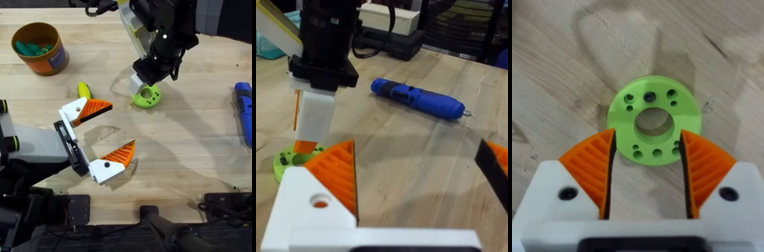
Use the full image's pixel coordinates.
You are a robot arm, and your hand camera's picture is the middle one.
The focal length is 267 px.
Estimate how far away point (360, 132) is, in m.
0.499
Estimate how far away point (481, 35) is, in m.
1.393
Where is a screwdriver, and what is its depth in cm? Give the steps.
Location: (420, 98)
Edge pixels: (372, 83), (463, 113)
Size in pixels = √((463 − 372)² + (113 − 83)²) = 96 px
Physical size ≈ 20.9 cm
Depth = focal length × physical size ÷ size in pixels = 267 × 20.9 ÷ 96 = 58.1 cm
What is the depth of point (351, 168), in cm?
13.5
